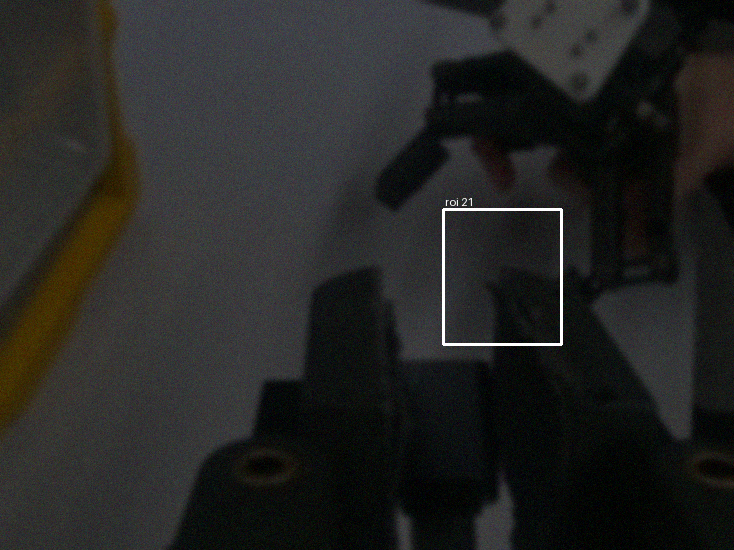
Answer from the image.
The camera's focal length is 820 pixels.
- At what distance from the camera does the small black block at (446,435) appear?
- 9.0 centimeters.
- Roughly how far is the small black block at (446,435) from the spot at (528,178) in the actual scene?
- 40.5 centimeters.
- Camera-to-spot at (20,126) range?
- 30.1 centimeters.
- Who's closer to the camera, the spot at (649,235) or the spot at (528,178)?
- The spot at (649,235).
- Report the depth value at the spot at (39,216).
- 32.0 centimeters.
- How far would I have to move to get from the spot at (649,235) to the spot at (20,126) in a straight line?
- 24.5 centimeters.
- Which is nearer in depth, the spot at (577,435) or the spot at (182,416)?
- The spot at (577,435).
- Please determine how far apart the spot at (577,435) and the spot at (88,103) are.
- 30.7 centimeters.
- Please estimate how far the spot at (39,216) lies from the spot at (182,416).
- 11.0 centimeters.
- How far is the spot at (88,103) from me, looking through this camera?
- 33.7 centimeters.
